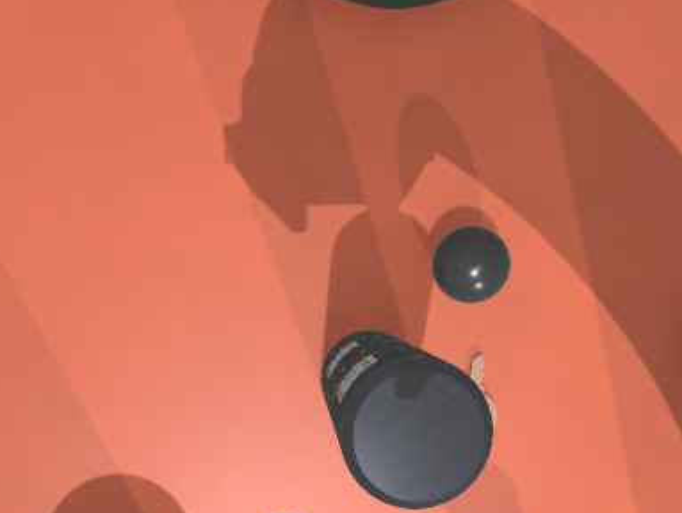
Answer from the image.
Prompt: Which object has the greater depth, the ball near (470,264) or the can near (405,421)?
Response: ball

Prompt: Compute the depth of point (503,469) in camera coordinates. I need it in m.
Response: 0.342

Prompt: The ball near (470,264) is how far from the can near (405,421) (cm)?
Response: 12.0

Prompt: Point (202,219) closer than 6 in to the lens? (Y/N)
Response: N

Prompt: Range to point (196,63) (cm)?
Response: 33.9

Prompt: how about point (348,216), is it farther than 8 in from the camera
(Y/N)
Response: Y

